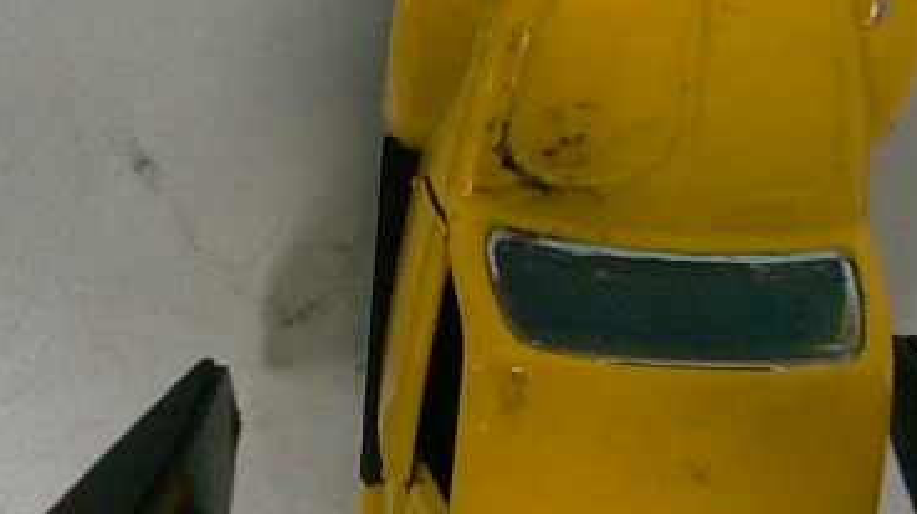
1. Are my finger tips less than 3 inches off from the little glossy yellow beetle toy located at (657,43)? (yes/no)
yes
